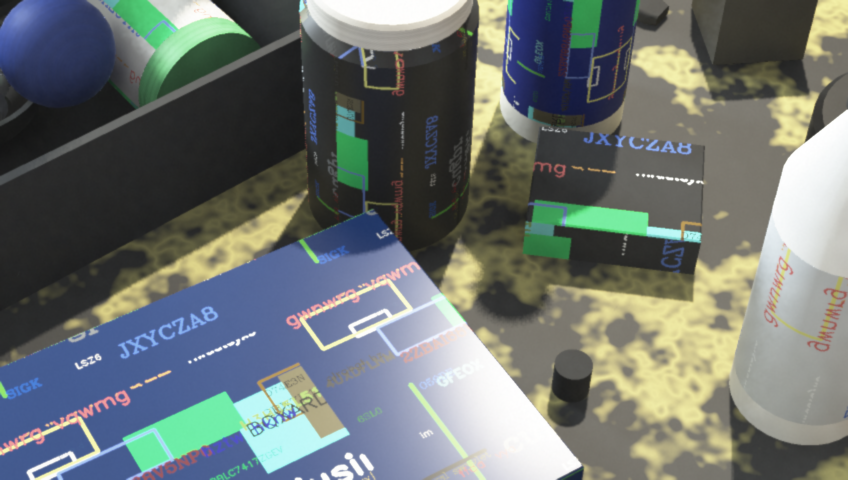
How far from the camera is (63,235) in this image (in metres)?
0.748

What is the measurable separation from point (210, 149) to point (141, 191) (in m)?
0.040

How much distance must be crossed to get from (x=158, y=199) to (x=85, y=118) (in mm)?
88

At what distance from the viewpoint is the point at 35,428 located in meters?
0.625

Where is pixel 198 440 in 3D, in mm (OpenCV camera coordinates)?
(-88, 78, 623)

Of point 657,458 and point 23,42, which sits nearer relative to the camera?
point 657,458

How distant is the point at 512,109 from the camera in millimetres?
834

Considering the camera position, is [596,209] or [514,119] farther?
[514,119]

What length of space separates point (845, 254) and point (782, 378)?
8.4 centimetres

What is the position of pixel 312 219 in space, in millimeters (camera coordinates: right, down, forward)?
(-55, -10, 796)

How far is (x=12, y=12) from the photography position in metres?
0.770

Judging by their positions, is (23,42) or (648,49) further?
(648,49)

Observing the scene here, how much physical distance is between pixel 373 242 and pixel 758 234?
21.3cm

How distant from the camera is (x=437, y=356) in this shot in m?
0.654

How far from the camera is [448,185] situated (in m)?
0.756

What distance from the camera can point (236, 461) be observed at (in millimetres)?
616

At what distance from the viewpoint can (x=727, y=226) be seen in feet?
2.619

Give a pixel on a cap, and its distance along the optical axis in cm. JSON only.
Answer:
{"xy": [572, 375], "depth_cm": 71.1}
